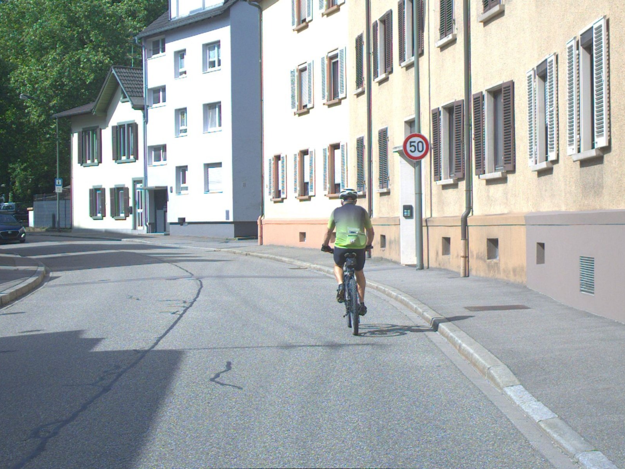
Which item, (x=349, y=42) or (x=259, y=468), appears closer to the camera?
(x=259, y=468)

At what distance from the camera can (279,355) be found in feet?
46.9

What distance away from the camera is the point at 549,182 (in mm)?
20987

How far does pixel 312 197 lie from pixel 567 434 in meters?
36.2

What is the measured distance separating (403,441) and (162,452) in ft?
5.49

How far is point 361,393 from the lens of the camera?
37.3 feet

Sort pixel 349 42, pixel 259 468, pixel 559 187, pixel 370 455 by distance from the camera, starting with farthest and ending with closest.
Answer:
pixel 349 42
pixel 559 187
pixel 370 455
pixel 259 468

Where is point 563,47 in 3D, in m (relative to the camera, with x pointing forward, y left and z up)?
(19.62, -3.68, 2.71)

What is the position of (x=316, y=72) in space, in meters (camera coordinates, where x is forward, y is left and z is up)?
(44.92, -0.12, 5.38)

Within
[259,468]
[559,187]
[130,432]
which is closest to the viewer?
[259,468]

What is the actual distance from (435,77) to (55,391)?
19.2 m

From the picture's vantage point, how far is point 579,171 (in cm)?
1828

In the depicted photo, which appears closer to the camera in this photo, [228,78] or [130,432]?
[130,432]

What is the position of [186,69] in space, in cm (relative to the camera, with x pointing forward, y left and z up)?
(6579, 621, 806)

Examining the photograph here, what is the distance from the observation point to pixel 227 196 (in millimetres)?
62356

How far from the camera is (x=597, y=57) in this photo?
17.3 m

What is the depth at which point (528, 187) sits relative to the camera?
22531 millimetres

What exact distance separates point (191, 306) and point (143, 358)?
24.1ft

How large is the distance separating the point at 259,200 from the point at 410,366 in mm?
48184

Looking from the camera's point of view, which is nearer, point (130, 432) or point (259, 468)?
point (259, 468)

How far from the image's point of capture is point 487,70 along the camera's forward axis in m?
25.2

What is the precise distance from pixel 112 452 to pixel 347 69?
3393 centimetres

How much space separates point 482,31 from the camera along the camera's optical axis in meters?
25.4
